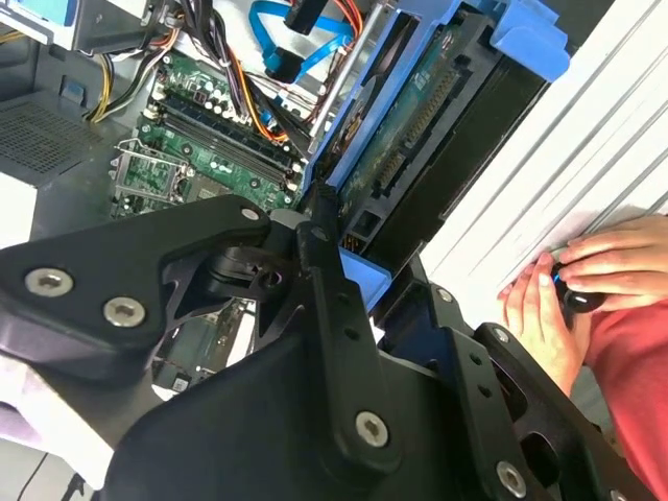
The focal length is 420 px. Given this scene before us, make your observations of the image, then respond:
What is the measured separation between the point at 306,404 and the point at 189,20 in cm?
31.8

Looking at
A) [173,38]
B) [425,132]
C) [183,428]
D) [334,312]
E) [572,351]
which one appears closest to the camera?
[183,428]

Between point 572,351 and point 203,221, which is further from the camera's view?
point 572,351

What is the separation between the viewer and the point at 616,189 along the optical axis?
44.4cm

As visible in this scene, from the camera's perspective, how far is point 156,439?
54 millimetres

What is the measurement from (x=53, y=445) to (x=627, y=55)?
1.610ft

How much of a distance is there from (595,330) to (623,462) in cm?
70.9

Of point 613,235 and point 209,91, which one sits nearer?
point 209,91

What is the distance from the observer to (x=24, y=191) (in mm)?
296

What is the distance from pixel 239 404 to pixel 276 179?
0.380 m

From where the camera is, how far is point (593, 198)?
451 millimetres

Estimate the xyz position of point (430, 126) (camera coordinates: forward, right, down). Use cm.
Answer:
(11.5, 2.7, -3.4)

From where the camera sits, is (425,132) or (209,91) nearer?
(425,132)

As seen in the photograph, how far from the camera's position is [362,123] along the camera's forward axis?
0.149 m

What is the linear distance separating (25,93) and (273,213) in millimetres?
414

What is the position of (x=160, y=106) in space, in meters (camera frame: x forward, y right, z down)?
(0.390, -0.163, -0.134)

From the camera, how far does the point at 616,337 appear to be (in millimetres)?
650

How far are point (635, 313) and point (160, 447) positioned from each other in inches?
29.90

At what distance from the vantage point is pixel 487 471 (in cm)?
6.4

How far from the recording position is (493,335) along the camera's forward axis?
4.48 inches

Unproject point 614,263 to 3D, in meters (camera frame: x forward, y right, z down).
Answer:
(0.417, 0.287, 0.015)

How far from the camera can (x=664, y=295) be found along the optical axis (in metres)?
0.410

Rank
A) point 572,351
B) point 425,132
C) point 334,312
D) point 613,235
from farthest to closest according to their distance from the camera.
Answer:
1. point 572,351
2. point 613,235
3. point 425,132
4. point 334,312
